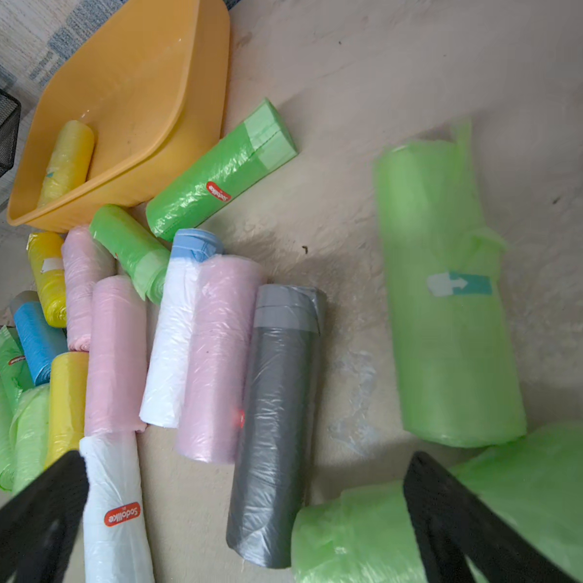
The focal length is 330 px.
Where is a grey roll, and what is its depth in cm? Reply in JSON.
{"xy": [268, 482], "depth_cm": 18.7}
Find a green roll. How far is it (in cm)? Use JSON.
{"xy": [256, 148], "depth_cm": 26.2}
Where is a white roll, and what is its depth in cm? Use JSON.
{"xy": [116, 551], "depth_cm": 24.2}
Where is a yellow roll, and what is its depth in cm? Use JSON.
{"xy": [74, 146], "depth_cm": 48.5}
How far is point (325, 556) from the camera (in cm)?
15.1
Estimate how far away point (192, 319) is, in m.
0.25
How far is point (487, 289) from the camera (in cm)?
15.0
